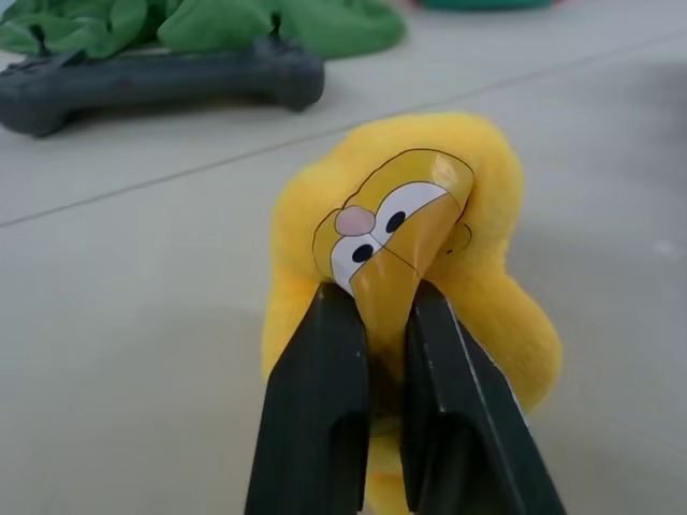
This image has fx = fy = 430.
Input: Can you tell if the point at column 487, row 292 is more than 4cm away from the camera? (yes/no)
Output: yes
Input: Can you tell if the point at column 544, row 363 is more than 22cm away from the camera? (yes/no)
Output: no
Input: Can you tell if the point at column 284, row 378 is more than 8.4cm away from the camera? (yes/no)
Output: no
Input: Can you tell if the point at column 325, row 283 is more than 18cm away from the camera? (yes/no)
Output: no
